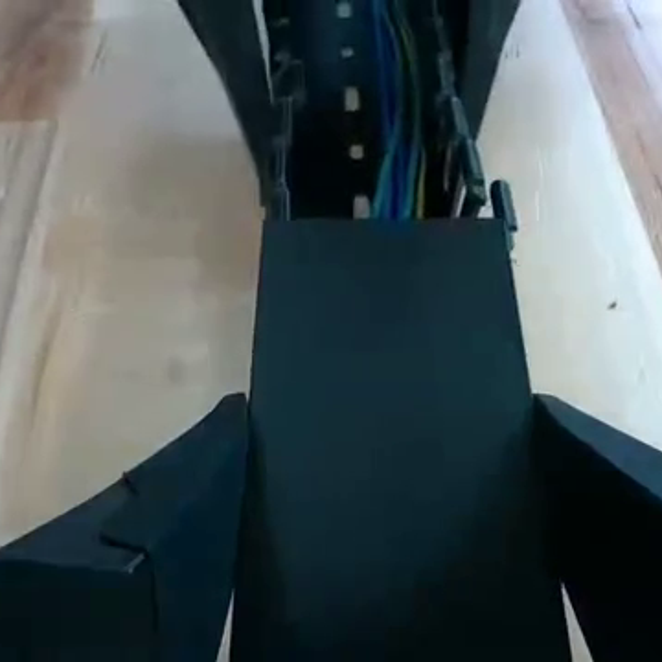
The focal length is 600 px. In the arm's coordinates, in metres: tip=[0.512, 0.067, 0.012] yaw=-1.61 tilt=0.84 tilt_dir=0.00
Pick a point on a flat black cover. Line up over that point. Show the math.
Flat black cover: pixel (388, 405)
Going straight down, the gripper lands at: (413, 429)
Gap right in the image ≈ -0.004 m
Gap up in the image ≈ -0.001 m
Image right, in the arm's axes = (cos(yaw), sin(yaw)) = (cos(-1.61), sin(-1.61)) = (-0.039, -0.999)
Image up, in the arm's axes = (-sin(yaw), cos(yaw)) = (0.999, -0.039)
Move = gap right · image right + gap up · image up = -0.004 · (-0.039, -0.999) + (-0.001) · (0.999, -0.039) = (-0.001, 0.004) m
New position = tip + move = (0.512, 0.067) + (-0.001, 0.004) = (0.511, 0.071) m
Distance to move = √((-0.001)² + 0.004²) = 0.004 m
Already lined up (within 0.02 m)? 0.004 < 0.02, so yes
